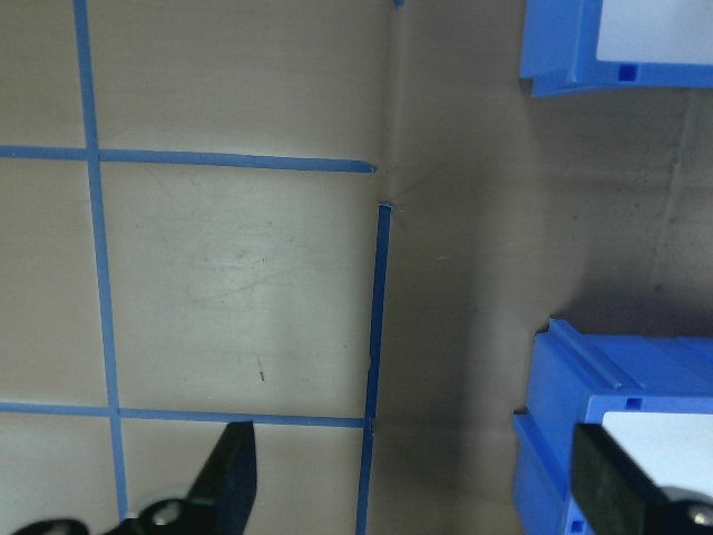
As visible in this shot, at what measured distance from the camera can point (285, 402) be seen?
1.583 ft

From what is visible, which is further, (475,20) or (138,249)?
(138,249)

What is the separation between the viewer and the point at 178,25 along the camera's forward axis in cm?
39.6

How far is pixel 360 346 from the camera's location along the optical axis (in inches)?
18.38

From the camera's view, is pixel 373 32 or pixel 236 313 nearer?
pixel 373 32

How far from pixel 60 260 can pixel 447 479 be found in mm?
409

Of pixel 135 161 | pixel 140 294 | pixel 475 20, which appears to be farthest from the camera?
pixel 140 294

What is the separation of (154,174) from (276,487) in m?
0.317

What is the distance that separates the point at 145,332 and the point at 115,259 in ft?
0.233

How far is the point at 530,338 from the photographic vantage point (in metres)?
0.464

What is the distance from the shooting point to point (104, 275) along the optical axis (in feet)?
1.477

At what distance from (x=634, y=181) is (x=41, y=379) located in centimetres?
55.3

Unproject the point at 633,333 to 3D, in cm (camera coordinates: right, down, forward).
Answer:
(24.4, 5.9, 46.2)

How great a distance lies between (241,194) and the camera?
1.414 feet

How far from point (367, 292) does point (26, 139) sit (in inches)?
12.11

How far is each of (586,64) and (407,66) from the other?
158 mm

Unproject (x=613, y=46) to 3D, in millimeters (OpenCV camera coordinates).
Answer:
(192, -169, 391)

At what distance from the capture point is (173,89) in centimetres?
40.9

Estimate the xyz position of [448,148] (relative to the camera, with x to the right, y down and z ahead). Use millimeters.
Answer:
(71, -97, 420)

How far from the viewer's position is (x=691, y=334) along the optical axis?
0.462 meters

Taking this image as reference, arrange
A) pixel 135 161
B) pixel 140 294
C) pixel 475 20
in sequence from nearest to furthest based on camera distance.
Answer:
pixel 475 20
pixel 135 161
pixel 140 294

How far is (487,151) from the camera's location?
421 millimetres
